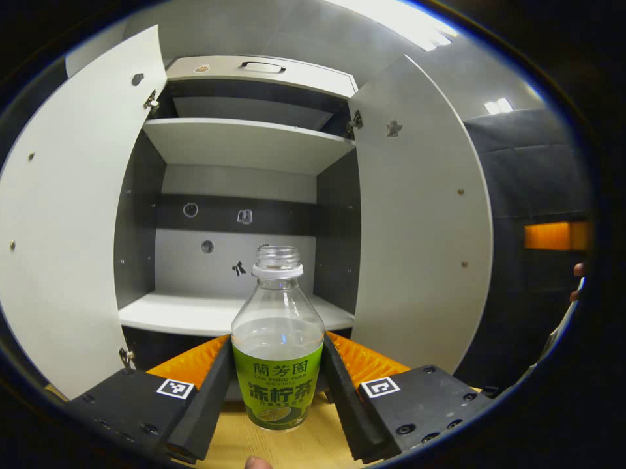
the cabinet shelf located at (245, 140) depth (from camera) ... 43.1 cm
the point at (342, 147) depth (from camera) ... 47.9 cm
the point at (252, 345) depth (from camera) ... 9.9 cm
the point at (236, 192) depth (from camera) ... 57.9 cm
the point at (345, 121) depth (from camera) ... 48.2 cm
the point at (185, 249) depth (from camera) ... 50.7 cm
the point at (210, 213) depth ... 54.2 cm
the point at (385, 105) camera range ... 32.7 cm
